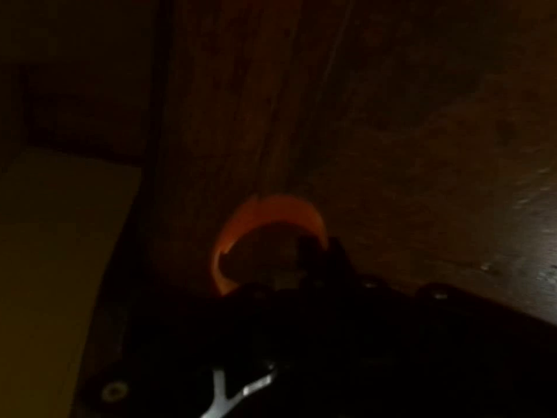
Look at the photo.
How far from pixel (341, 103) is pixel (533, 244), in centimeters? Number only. 13.1
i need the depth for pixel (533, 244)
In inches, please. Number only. 8.9
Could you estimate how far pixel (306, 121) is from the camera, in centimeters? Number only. 17.8
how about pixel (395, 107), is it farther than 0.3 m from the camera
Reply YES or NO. NO
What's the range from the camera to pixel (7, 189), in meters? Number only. 0.914
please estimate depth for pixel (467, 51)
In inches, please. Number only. 6.4
